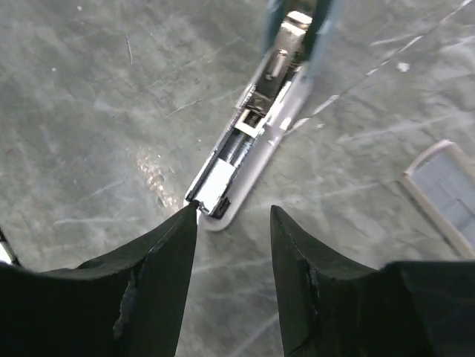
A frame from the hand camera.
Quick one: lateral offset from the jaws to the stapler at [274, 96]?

Relative to the jaws, the side-to-side position of the stapler at [274, 96] is 0.021 meters right.

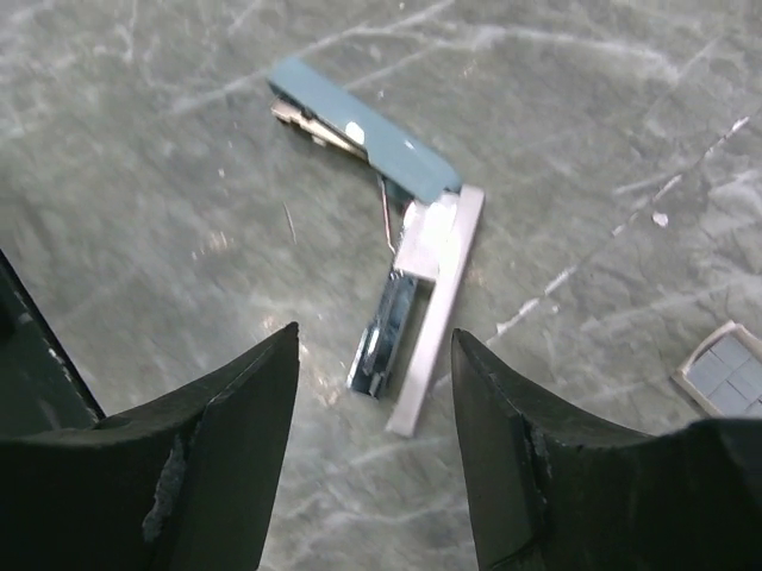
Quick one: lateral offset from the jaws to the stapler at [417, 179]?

Relative to the jaws, the side-to-side position of the stapler at [417, 179] is 0.016 meters right.

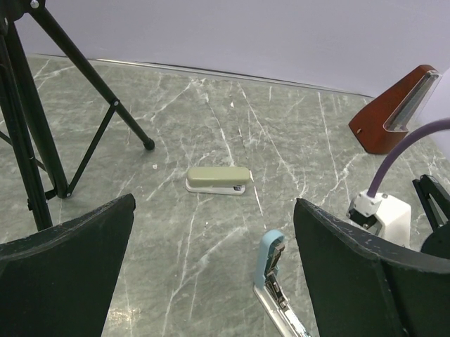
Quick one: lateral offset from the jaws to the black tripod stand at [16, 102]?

Relative to the jaws, the side-to-side position of the black tripod stand at [16, 102] is 0.157 meters left.

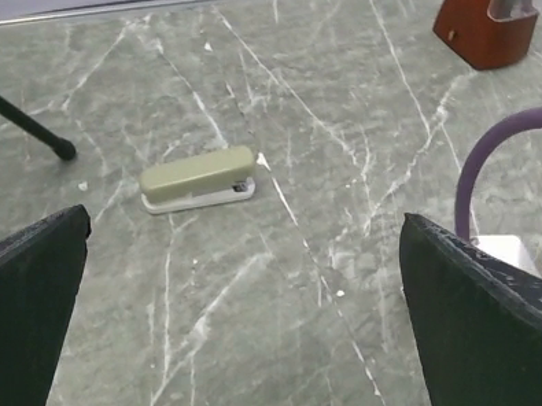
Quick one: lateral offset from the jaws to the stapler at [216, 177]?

Relative to the jaws, the side-to-side position of the stapler at [216, 177] is 0.040 meters left.

